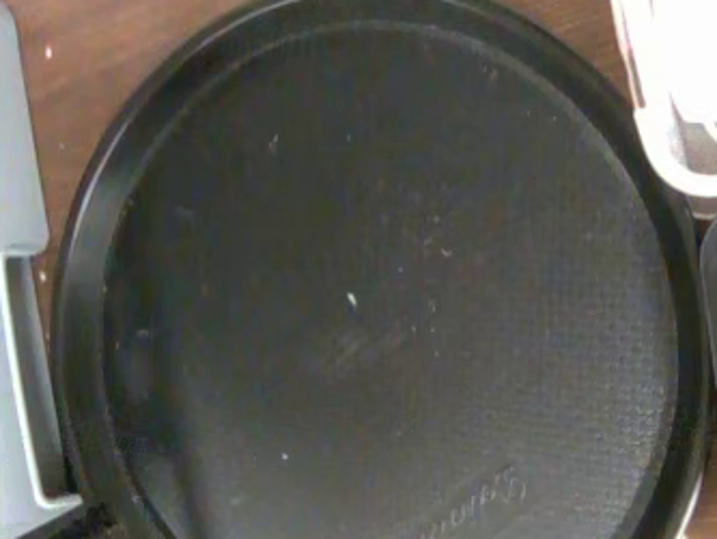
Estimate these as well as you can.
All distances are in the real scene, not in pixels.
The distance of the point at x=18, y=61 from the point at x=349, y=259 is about 271 mm.
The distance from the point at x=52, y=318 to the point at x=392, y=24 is 259 mm.
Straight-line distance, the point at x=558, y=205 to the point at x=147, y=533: 298 mm.
